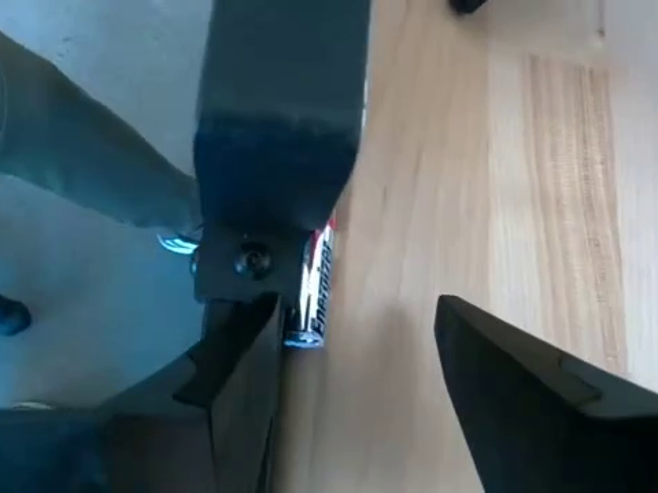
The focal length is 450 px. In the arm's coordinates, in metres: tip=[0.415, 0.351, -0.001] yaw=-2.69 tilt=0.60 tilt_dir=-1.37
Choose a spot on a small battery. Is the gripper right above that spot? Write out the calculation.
Small battery: pixel (307, 327)
Going straight down, the gripper lands at: (362, 320)
Error right in the image ≈ -0.014 m
Error up in the image ≈ -0.002 m
Image right, in the arm's axes = (cos(yaw), sin(yaw)) = (cos(-2.69), sin(-2.69)) = (-0.900, -0.436)
Image up, in the arm's axes = (-sin(yaw), cos(yaw)) = (0.436, -0.900)
Move = error right · image right + error up · image up = -0.014 · (-0.900, -0.436) + (-0.002) · (0.436, -0.900) = (0.012, 0.008) m
Goal = tip + move = (0.415, 0.351) + (0.012, 0.008) = (0.427, 0.359) m
Length of the move = √(0.012² + 0.008²) = 0.014 m
Lined up (within 0.02 m)? 0.014 < 0.02, so yes
